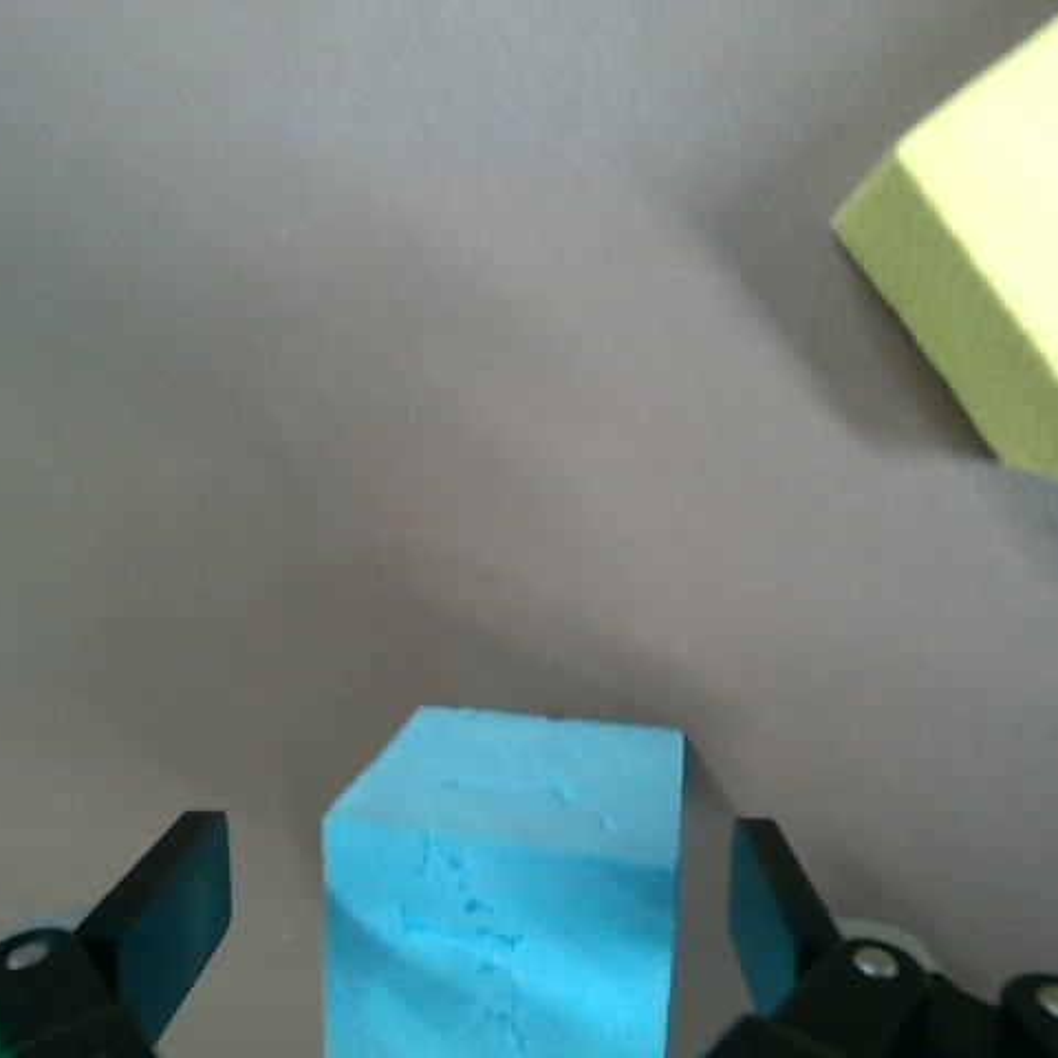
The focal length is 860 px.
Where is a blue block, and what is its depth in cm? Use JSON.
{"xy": [501, 854], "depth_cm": 14.1}
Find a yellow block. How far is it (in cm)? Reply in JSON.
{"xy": [1045, 230], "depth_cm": 10.9}
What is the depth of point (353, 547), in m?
0.199
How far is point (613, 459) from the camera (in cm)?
18.3
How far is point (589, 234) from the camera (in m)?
0.176
